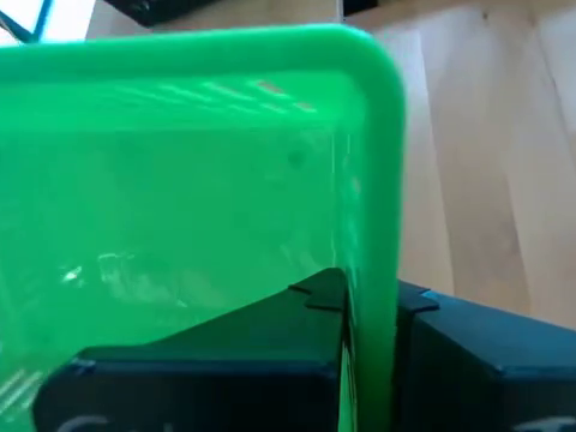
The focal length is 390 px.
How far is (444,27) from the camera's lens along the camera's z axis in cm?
34.7

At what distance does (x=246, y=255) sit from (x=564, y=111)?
27.0cm

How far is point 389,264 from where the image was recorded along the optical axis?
0.218 feet

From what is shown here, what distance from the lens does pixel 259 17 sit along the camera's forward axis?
0.443 metres

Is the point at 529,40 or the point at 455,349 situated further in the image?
the point at 529,40

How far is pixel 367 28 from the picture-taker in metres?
0.386

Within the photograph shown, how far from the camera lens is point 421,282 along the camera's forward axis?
28.0 cm

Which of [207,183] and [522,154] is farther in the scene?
[522,154]

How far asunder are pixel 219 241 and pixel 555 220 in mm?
233

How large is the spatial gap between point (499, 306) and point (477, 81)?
0.613 ft

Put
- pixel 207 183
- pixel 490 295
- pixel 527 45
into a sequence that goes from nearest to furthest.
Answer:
pixel 207 183 → pixel 490 295 → pixel 527 45

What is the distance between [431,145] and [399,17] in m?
0.149

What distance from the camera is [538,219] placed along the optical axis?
0.263 metres

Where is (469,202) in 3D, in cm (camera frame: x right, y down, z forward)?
(13.8, -1.0, 28.6)

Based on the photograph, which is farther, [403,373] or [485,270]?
[485,270]

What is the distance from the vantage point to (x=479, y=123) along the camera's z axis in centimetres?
30.4

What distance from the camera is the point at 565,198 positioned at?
0.260 m

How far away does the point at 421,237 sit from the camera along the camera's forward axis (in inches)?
11.49

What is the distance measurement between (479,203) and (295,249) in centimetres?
18.3

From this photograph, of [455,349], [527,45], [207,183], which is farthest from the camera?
[527,45]

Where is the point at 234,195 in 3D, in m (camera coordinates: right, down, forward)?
(-0.022, -0.009, 0.167)

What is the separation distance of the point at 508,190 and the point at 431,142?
0.235ft

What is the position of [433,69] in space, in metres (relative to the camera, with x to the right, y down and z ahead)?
(0.130, -0.131, 0.338)
